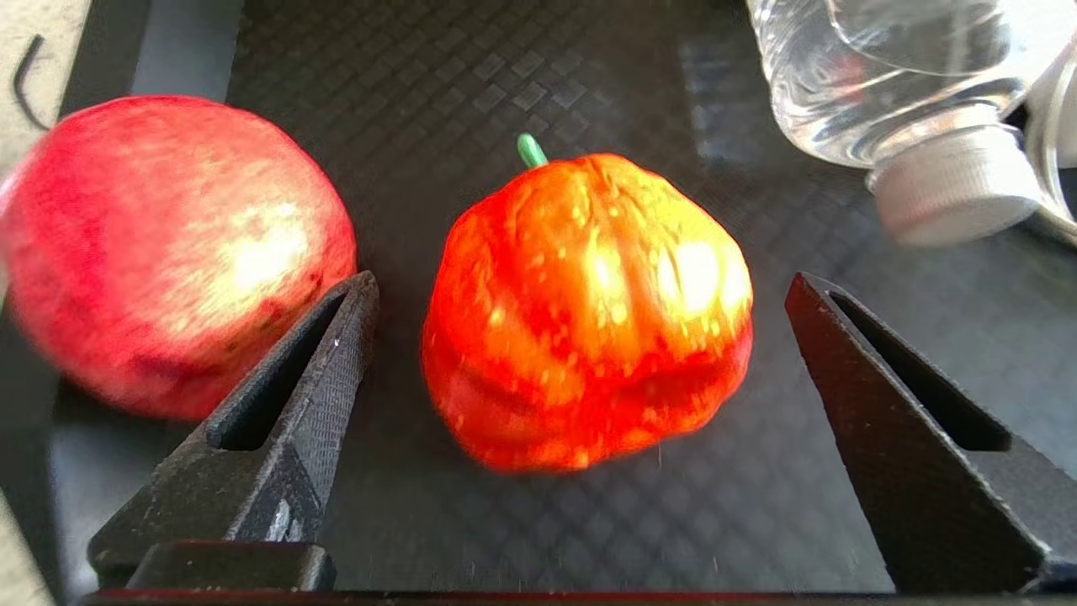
<question>Any idea how wide the glossy red-orange fruit located at x=589, y=325 is?</question>
<answer>Somewhere near 7.0 cm.</answer>
<question>Depth comparison between the dark textured tray located at x=405, y=85 and the red apple-like fruit located at x=177, y=236: which is farther?</question>
<answer>The dark textured tray lies farther out.</answer>
